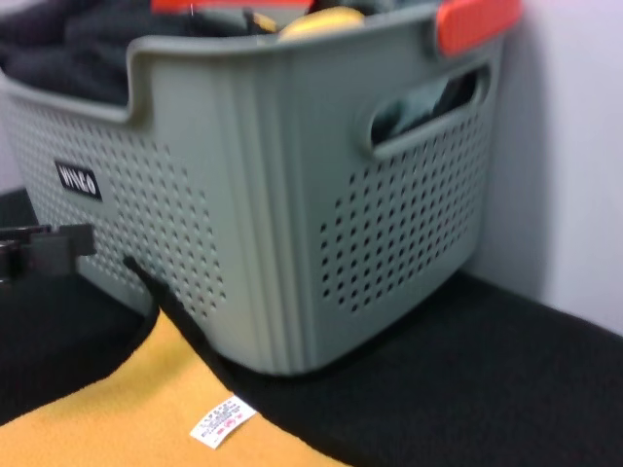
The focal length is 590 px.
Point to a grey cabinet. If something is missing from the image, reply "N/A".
N/A
